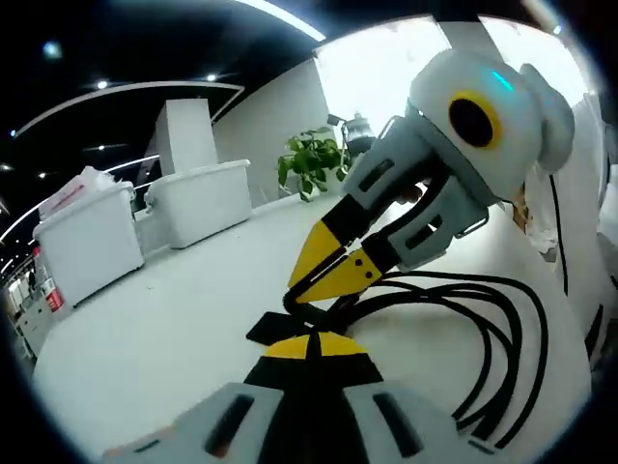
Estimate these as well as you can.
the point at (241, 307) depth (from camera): 7.4 inches
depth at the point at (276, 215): 27.6 inches
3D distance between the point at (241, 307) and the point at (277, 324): 2.4 inches
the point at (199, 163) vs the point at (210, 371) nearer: the point at (210, 371)
